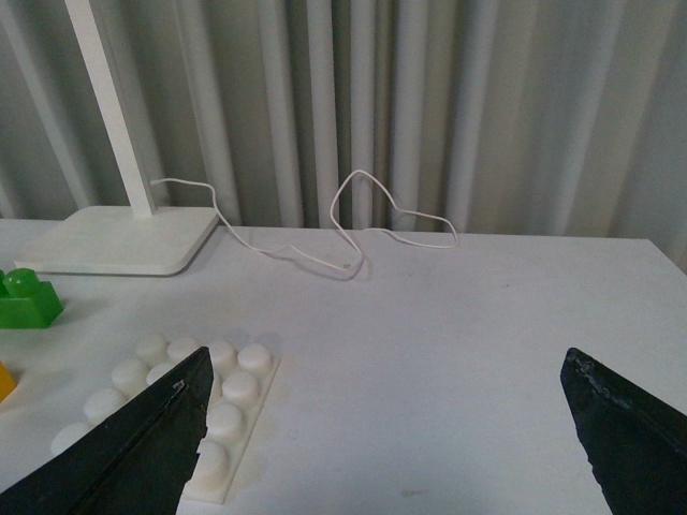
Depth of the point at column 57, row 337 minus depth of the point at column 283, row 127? -5.7 in
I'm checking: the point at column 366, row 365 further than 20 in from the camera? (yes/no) no
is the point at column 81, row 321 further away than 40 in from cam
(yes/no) no
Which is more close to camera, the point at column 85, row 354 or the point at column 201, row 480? the point at column 201, row 480
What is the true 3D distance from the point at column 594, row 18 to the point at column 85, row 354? 24.3 in
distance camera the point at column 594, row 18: 18.1 in
